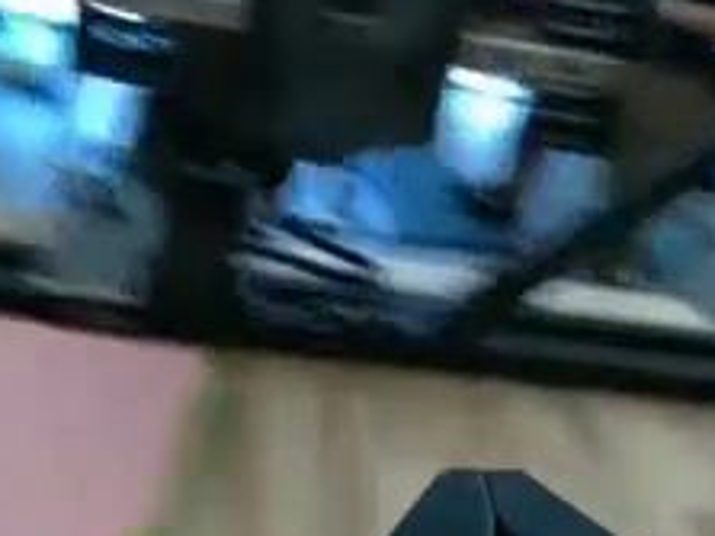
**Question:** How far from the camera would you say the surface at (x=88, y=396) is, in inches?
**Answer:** 18.8 inches

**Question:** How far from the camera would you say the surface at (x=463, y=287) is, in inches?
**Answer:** 23.5 inches

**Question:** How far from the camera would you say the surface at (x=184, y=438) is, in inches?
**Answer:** 18.0 inches

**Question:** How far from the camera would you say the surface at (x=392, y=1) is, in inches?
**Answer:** 12.4 inches

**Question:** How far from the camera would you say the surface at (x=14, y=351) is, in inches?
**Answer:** 19.8 inches

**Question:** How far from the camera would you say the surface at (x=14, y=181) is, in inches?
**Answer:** 119.9 inches

